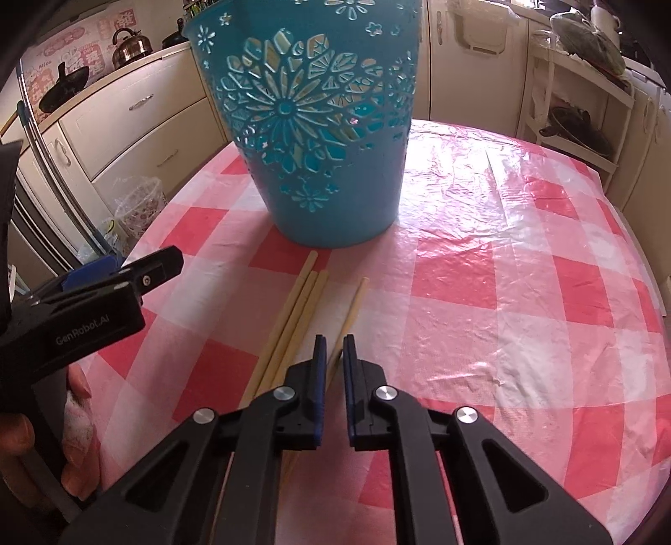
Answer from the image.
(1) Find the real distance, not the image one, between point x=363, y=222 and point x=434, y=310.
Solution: About 69 millimetres apart.
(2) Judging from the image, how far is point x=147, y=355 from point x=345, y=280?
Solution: About 146 millimetres.
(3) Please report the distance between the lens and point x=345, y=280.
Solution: It's 157 millimetres away.
